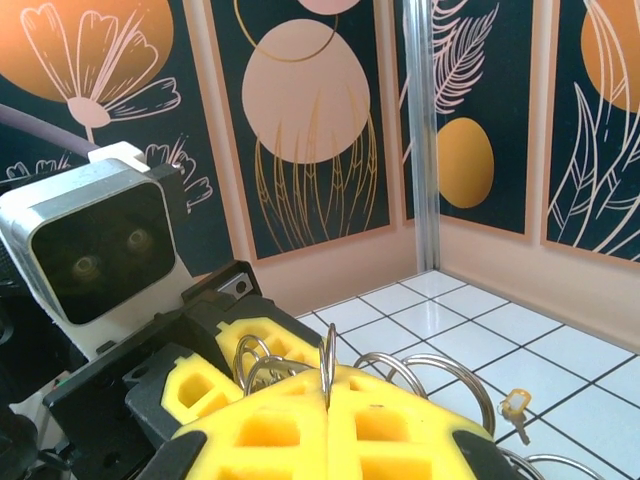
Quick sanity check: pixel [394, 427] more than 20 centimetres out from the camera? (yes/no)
no
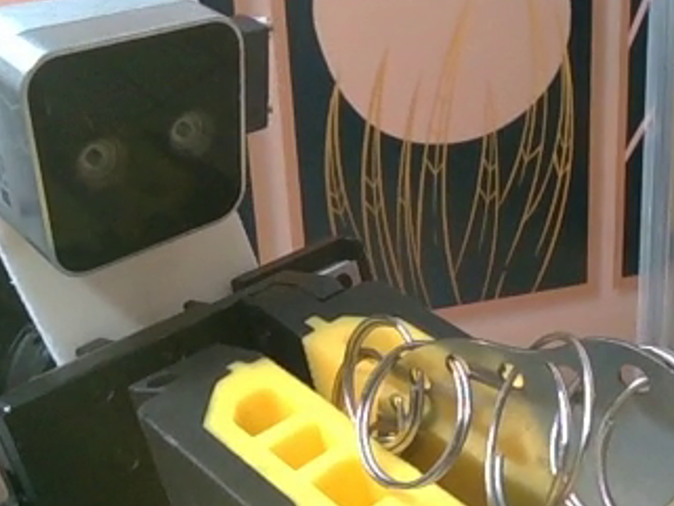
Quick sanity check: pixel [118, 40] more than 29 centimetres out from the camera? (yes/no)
no
